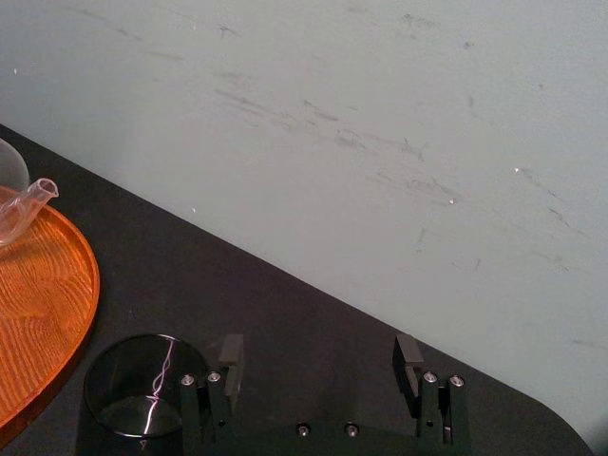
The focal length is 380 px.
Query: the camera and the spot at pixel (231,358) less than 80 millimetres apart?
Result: No
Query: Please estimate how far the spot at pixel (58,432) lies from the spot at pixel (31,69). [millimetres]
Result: I get 456 millimetres.
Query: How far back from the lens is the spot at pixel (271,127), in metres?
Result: 0.400 metres.
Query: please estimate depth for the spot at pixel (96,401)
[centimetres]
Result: I'd estimate 21.3 centimetres.
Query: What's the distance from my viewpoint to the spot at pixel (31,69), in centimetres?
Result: The camera is 46.6 centimetres from the spot at pixel (31,69).
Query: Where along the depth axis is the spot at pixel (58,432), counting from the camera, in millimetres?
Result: Depth: 213 millimetres.
